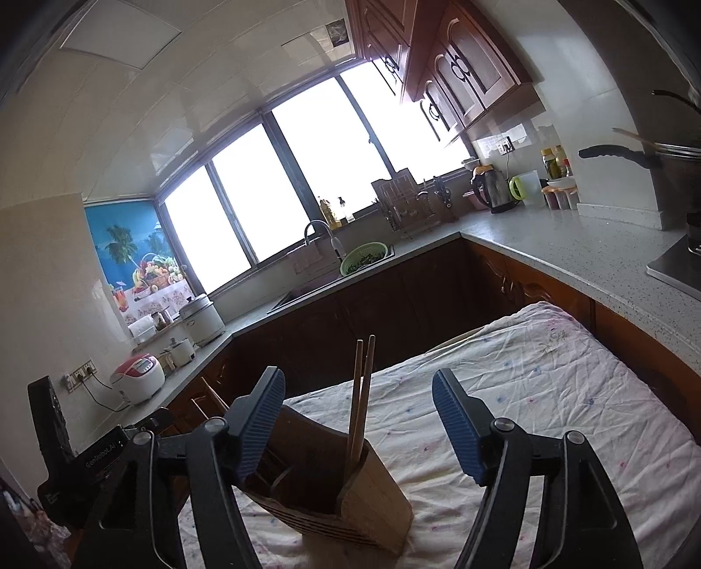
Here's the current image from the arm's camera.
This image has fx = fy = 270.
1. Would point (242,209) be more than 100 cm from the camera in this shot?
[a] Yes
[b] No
a
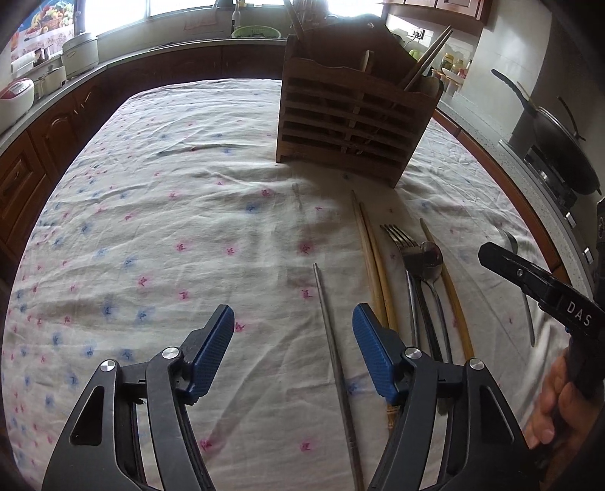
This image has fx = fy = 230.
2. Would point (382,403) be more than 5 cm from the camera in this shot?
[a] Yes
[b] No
a
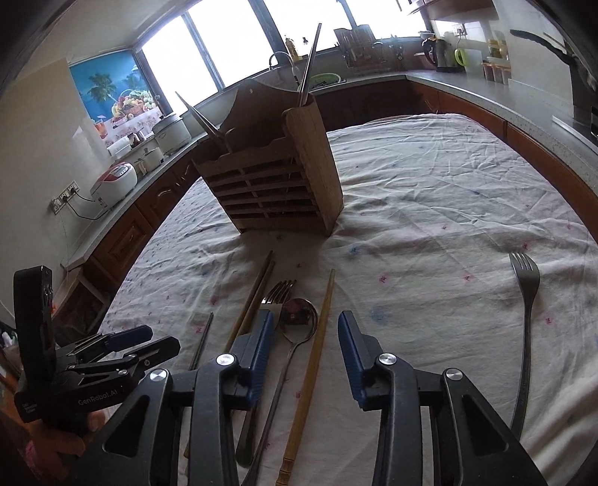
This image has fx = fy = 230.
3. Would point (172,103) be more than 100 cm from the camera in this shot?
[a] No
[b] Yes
b
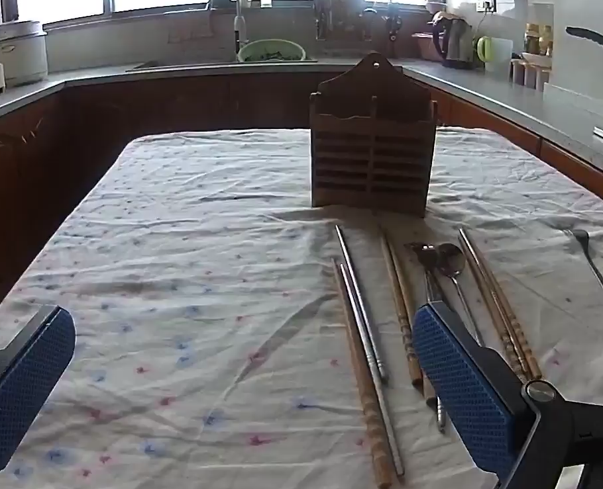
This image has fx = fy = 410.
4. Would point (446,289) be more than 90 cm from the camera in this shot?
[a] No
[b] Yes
a
